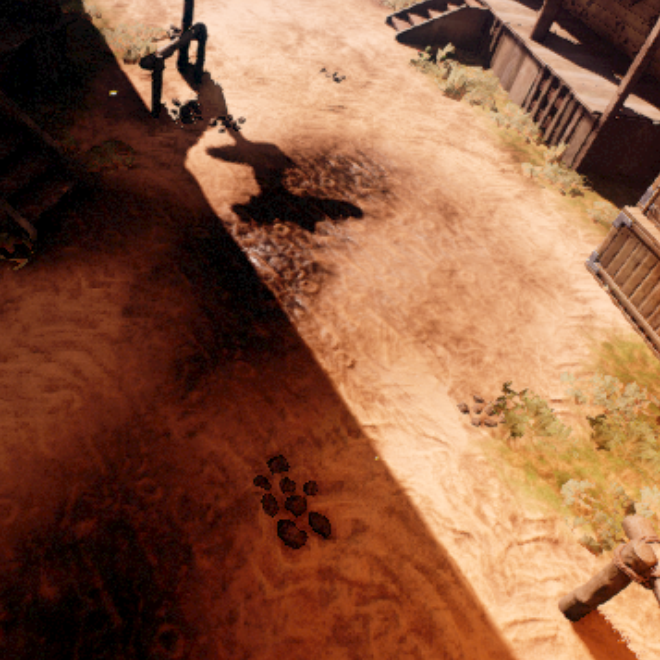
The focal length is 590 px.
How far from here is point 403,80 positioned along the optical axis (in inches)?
438

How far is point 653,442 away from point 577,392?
0.68m

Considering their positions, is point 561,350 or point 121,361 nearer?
point 121,361

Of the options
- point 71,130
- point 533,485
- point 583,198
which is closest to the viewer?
point 533,485

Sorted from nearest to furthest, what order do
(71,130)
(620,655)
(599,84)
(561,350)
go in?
(620,655), (561,350), (71,130), (599,84)

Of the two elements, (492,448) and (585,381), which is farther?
(585,381)

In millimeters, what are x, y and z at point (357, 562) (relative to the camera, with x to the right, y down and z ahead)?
(141, 1583, 4429)

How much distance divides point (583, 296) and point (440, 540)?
3.93 metres

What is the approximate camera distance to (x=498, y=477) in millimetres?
5288

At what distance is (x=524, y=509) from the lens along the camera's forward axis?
203 inches

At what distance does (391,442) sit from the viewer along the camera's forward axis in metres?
5.26

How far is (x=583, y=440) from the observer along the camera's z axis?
5.84 meters

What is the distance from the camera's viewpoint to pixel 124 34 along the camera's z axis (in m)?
9.60

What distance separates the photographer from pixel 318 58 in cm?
1103

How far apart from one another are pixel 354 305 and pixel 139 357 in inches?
91.5

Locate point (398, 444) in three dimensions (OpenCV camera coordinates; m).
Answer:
(0.51, 0.92, 5.26)

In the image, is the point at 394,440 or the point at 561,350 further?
the point at 561,350

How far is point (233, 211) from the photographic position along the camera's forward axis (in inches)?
273

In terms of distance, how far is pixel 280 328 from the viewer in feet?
19.1

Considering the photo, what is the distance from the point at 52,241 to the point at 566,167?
7811 mm

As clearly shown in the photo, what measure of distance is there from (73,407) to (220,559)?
5.36 feet

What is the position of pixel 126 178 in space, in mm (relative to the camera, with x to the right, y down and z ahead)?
(-2530, -1884, 6857)

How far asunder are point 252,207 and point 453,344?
9.22 feet
